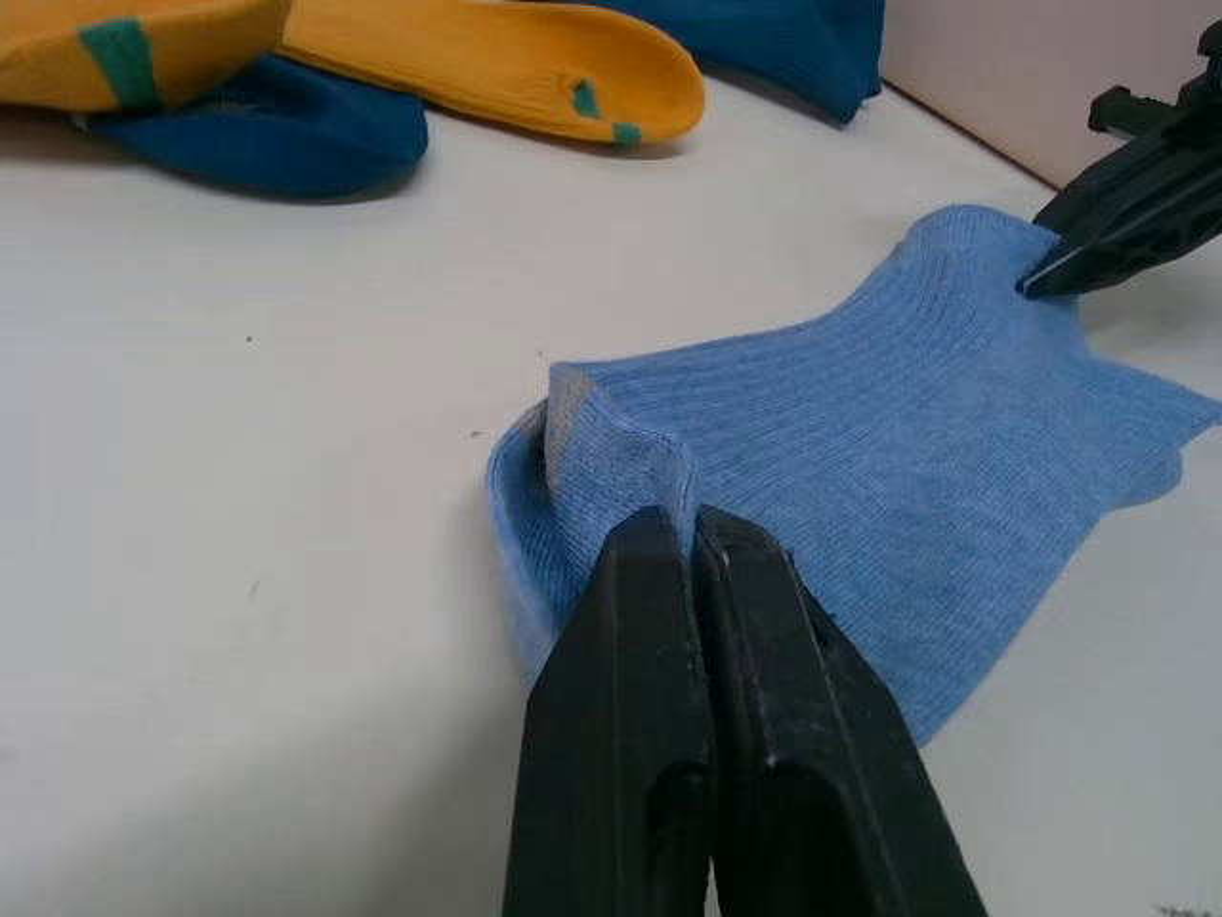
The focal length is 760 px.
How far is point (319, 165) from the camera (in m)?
0.174
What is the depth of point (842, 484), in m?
0.141
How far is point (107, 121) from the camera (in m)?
0.157
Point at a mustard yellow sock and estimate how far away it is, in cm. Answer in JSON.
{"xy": [554, 67], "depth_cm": 26.0}
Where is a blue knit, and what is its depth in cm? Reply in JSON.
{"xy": [930, 438], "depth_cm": 15.8}
